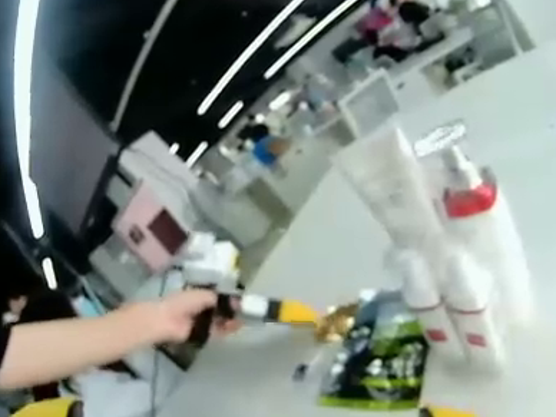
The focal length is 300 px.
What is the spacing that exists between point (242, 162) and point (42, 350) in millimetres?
3317

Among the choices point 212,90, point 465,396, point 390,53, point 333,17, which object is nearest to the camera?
point 465,396

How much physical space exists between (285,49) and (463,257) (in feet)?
17.826

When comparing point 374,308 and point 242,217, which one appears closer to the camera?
point 374,308

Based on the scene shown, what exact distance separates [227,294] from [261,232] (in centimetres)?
357.8

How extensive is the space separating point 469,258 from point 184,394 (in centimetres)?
54.1

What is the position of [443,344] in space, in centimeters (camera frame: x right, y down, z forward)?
(12.6, 9.2, 18.4)

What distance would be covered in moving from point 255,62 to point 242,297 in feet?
17.639

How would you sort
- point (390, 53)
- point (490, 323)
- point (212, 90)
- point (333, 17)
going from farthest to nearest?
point (212, 90) → point (333, 17) → point (390, 53) → point (490, 323)

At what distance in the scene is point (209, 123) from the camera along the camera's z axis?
532.0cm

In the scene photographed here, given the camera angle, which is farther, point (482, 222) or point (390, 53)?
point (390, 53)

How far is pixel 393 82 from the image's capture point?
6.611 ft

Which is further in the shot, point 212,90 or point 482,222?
point 212,90

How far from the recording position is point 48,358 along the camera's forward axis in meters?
0.261

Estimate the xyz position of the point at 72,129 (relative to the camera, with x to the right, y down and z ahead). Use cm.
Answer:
(-46.8, -21.2, 58.5)

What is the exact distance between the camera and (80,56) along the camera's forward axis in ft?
7.483

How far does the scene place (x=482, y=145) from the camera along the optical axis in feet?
1.471

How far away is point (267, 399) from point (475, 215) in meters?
0.314

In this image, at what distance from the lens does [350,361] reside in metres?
0.285

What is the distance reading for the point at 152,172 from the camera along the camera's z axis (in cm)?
420.3

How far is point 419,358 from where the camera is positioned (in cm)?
22.7

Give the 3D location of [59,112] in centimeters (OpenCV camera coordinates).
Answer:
(-50.9, -26.5, 57.6)

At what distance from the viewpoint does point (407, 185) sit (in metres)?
0.189
